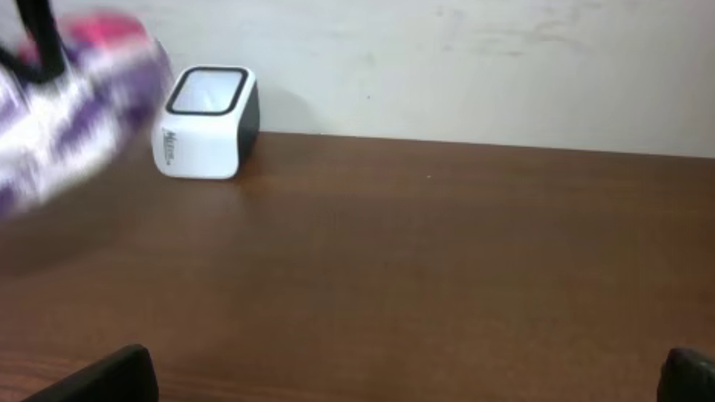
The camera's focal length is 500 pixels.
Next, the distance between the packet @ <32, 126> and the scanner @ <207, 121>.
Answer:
24.9cm
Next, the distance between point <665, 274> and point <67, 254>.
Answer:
49.4cm
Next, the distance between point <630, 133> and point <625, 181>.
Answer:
9.0cm
